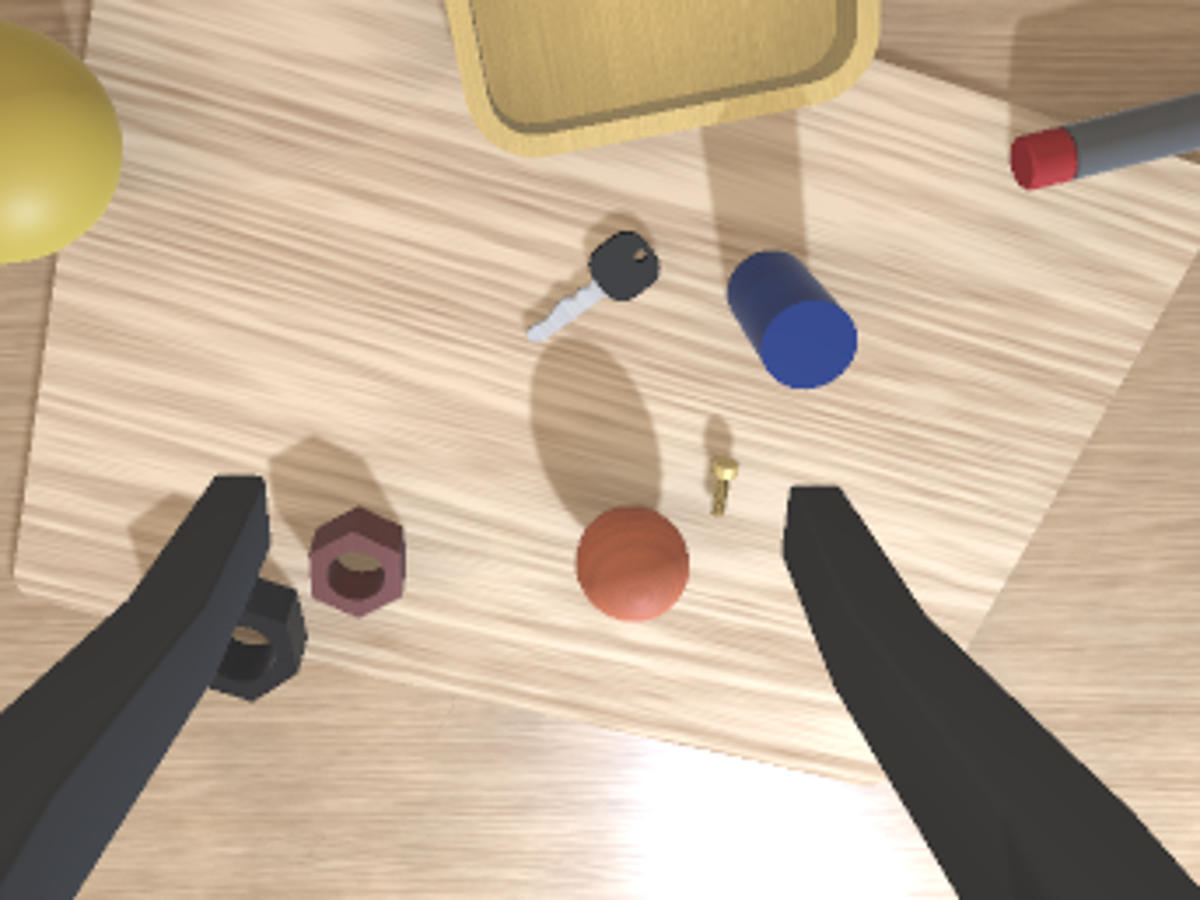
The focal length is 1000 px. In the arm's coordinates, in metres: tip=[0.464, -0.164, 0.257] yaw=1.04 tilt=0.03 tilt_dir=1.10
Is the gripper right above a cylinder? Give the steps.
Cylinder: at (792, 320)
Spot straight below the gripper: (510, 190)
Error right in the picture: about 0.080 m
Error up in the picture: about -0.026 m
Picture right, in the arm's axes = (cos(yaw), sin(yaw)) = (cos(1.04), sin(1.04)) = (0.506, 0.862)
Picture up, in the arm's axes = (-sin(yaw), cos(yaw)) = (-0.862, 0.506)
Move = error right * picture right + error up * picture up = 0.080 * (0.506, 0.862) + (-0.026) * (-0.862, 0.506) = (0.063, 0.056) m
Goal = tip + move = (0.464, -0.164) + (0.063, 0.056) = (0.527, -0.108) m
Length of the move = sqrt(0.063^2 + 0.056^2) = 0.084 m
Lined up (within 0.02 m)? 0.084 >= 0.02, so no
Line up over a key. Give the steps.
Key: at (606, 278)
Spot straight below the gripper: (510, 190)
Error right in the picture: about 0.032 m
Error up in the picture: about -0.029 m
Picture right, in the arm's axes = (cos(yaw), sin(yaw)) = (cos(1.04), sin(1.04)) = (0.506, 0.862)
Picture up, in the arm's axes = (-sin(yaw), cos(yaw)) = (-0.862, 0.506)
Move = error right * picture right + error up * picture up = 0.032 * (0.506, 0.862) + (-0.029) * (-0.862, 0.506) = (0.041, 0.013) m
Goal = tip + move = (0.464, -0.164) + (0.041, 0.013) = (0.505, -0.151) m
Length of the move = sqrt(0.041^2 + 0.013^2) = 0.043 m
Lined up before moving (within 0.02 m)? 0.043 >= 0.02, so no
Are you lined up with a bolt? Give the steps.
Bolt: at (725, 478)
Spot straight below the gripper: (510, 190)
Error right in the picture: about 0.075 m
Error up in the picture: about -0.101 m
Picture right, in the arm's axes = (cos(yaw), sin(yaw)) = (cos(1.04), sin(1.04)) = (0.506, 0.862)
Picture up, in the arm's axes = (-sin(yaw), cos(yaw)) = (-0.862, 0.506)
Move = error right * picture right + error up * picture up = 0.075 * (0.506, 0.862) + (-0.101) * (-0.862, 0.506) = (0.125, 0.014) m
Goal = tip + move = (0.464, -0.164) + (0.125, 0.014) = (0.589, -0.150) m
Length of the move = sqrt(0.125^2 + 0.014^2) = 0.126 m
Lined up (within 0.02 m)? 0.126 >= 0.02, so no
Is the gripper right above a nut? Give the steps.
Nut: at (358, 583)
Spot straight below the gripper: (510, 190)
Error right in the picture: about -0.055 m
Error up in the picture: about -0.145 m
Picture right, in the arm's axes = (cos(yaw), sin(yaw)) = (cos(1.04), sin(1.04)) = (0.506, 0.862)
Picture up, in the arm's axes = (-sin(yaw), cos(yaw)) = (-0.862, 0.506)
Move = error right * picture right + error up * picture up = -0.055 * (0.506, 0.862) + (-0.145) * (-0.862, 0.506) = (0.097, -0.121) m
Goal = tip + move = (0.464, -0.164) + (0.097, -0.121) = (0.561, -0.285) m
Length of the move = sqrt(0.097^2 + (-0.121)^2) = 0.155 m
Lined up (within 0.02 m)? 0.155 >= 0.02, so no
